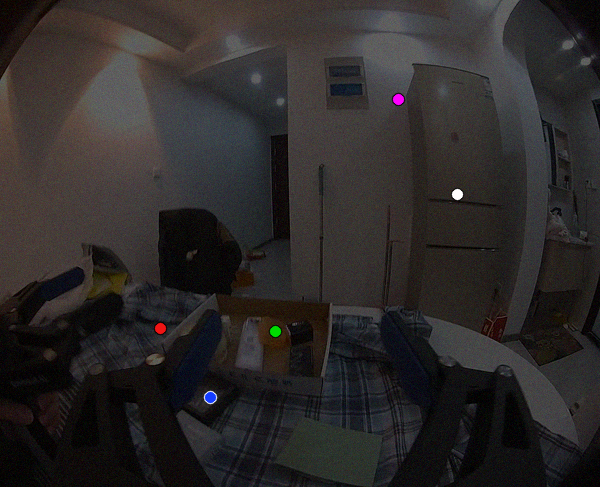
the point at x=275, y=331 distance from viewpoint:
35.5 centimetres
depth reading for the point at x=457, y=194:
99.3 centimetres
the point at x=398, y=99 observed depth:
134.6 centimetres
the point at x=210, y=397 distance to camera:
23.9 centimetres
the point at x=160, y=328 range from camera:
38.5 centimetres
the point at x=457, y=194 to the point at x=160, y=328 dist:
135.5 centimetres
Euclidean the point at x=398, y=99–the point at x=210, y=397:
193.4 centimetres
